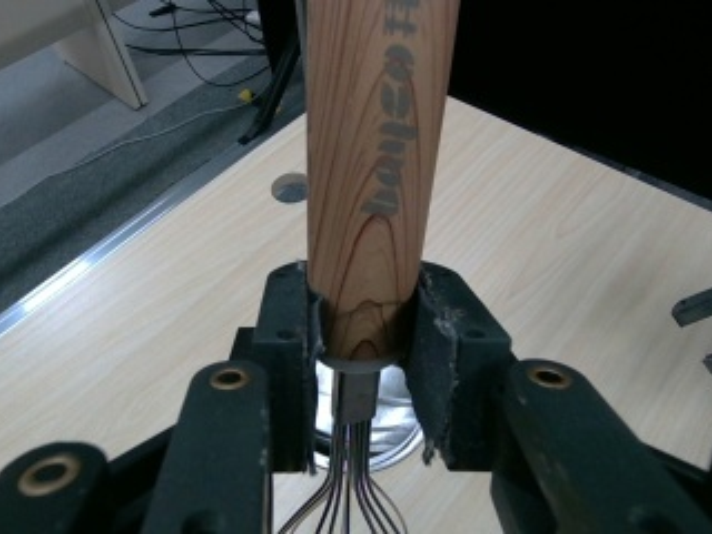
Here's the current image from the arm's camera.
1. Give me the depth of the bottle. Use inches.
not in this picture
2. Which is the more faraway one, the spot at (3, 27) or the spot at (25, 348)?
the spot at (3, 27)
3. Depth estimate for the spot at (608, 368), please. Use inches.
approximately 16.9 inches
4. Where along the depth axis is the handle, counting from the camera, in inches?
approximately 3.3 inches
